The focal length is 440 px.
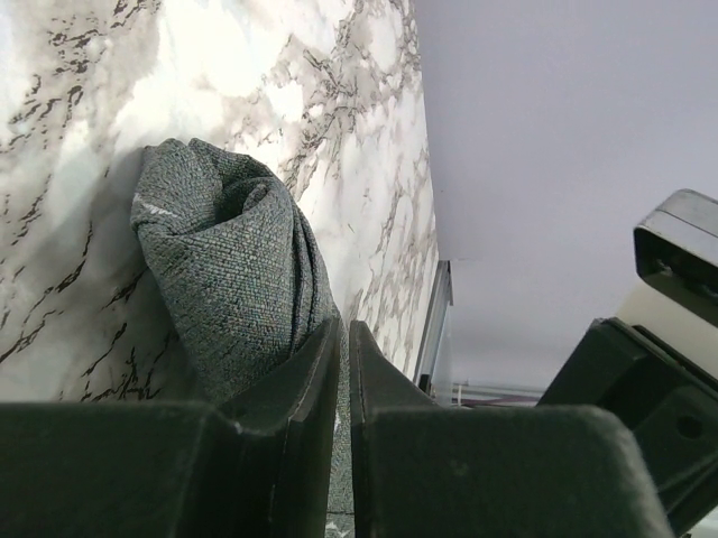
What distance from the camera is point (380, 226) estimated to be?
34.8 centimetres

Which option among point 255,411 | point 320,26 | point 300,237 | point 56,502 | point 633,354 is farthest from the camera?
point 320,26

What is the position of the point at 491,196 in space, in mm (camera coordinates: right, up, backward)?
(175, 105, -591)

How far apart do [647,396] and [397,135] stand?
0.291 metres

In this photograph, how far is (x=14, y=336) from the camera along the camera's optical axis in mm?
89

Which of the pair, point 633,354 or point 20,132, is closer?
point 20,132

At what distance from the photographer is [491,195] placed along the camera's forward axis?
0.589 m

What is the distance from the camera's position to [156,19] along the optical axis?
0.398 feet

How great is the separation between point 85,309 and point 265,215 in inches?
1.90

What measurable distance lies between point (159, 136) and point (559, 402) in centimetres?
18.1

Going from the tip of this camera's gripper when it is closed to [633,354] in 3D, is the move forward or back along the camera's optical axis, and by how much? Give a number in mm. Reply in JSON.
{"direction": "forward", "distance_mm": 22}

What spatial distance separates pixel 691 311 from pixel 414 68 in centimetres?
36.6

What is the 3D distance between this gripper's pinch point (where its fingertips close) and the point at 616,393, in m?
0.118

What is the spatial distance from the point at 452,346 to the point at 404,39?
0.546 m

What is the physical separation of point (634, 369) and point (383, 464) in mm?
179

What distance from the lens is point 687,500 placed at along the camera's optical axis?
0.167 m

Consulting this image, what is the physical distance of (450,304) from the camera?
733 mm

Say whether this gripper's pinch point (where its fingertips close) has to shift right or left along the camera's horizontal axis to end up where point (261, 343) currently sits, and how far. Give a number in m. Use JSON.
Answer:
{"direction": "left", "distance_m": 0.019}

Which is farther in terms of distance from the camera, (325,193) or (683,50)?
(683,50)

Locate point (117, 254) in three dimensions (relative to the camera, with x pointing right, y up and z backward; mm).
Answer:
(-63, 5, -112)

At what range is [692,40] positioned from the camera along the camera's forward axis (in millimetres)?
435

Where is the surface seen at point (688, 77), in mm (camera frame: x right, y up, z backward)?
(341, 205, -454)

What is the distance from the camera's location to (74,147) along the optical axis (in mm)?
100

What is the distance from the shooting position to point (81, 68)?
0.101m

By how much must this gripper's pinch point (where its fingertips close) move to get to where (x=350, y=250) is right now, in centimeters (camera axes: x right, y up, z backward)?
(-0.1, 3.4, -13.3)

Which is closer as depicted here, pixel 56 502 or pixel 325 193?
pixel 56 502

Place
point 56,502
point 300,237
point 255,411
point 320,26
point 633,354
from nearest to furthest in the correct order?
point 56,502
point 255,411
point 300,237
point 633,354
point 320,26
